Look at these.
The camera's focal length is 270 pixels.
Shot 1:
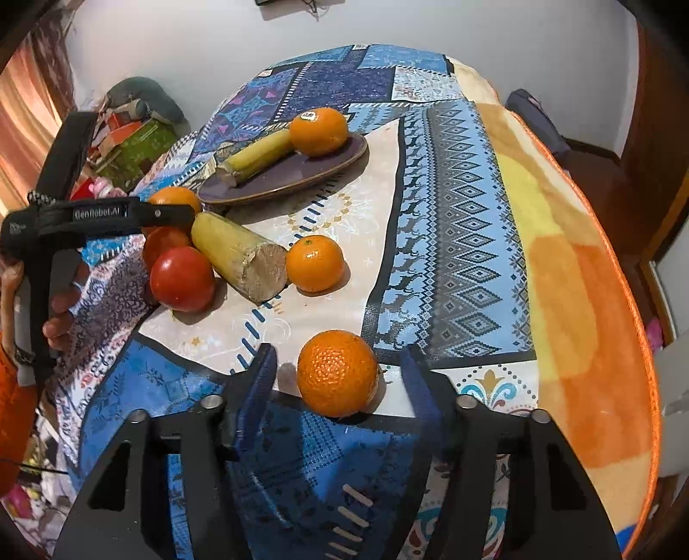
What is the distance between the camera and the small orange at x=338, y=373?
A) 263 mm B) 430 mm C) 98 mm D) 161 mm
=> C
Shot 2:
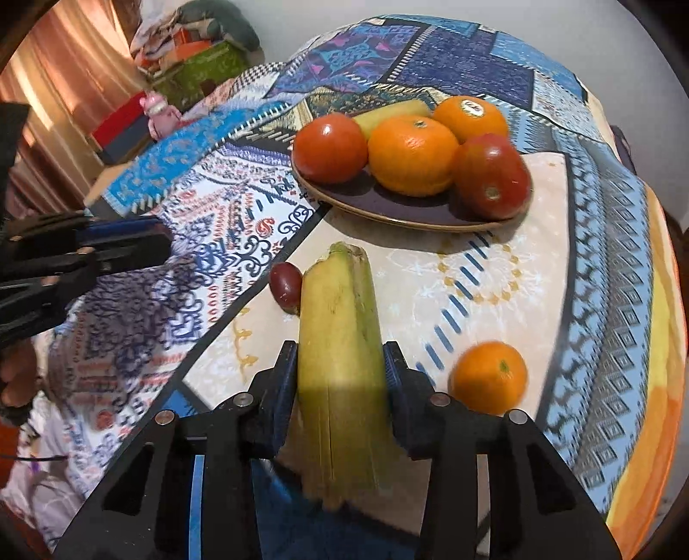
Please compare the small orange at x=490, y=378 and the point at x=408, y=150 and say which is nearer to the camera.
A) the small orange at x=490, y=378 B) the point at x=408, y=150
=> A
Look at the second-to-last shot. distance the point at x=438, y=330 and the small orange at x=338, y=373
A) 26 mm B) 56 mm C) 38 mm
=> B
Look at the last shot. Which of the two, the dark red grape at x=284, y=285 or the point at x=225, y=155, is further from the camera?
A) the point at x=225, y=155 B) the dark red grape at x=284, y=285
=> A
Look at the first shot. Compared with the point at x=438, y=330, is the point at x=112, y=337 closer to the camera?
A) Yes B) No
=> B
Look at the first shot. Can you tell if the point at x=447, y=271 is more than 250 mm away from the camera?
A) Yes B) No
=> B
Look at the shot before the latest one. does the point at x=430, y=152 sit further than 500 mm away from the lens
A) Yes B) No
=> B
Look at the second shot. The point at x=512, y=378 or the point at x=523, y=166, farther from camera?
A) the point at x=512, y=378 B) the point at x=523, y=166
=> B
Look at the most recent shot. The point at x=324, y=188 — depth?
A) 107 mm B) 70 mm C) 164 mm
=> C
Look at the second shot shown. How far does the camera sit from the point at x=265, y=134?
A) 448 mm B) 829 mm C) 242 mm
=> C
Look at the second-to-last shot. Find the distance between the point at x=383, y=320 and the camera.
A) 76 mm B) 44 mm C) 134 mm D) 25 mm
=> C
